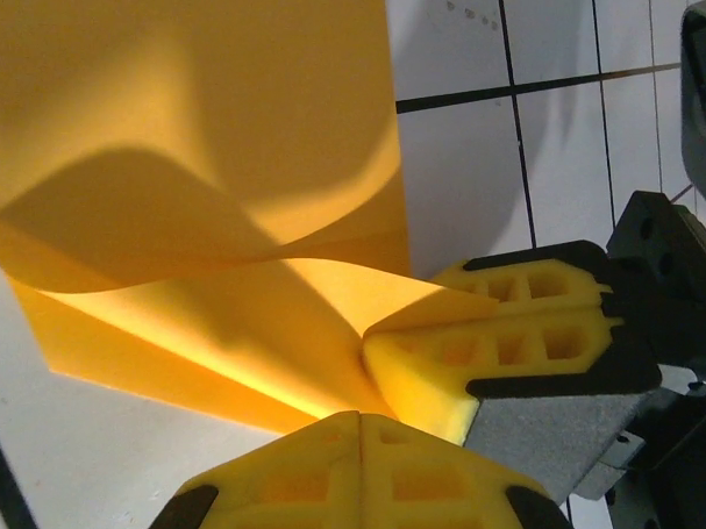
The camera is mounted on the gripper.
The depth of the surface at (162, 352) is 9.8 centimeters.
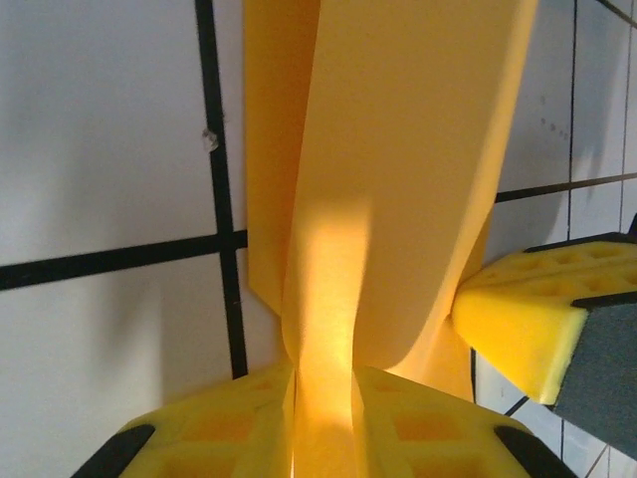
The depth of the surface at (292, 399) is 8.0 centimeters.
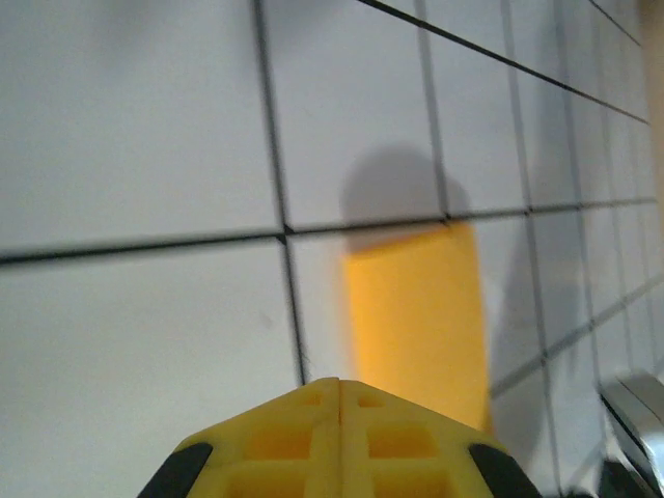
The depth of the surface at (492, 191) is 24.4 centimeters.
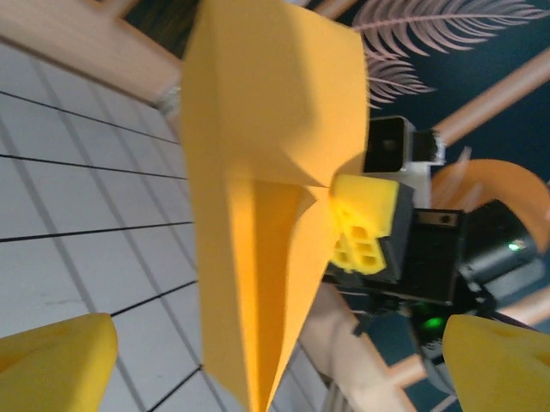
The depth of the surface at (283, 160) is 14.0 centimeters.
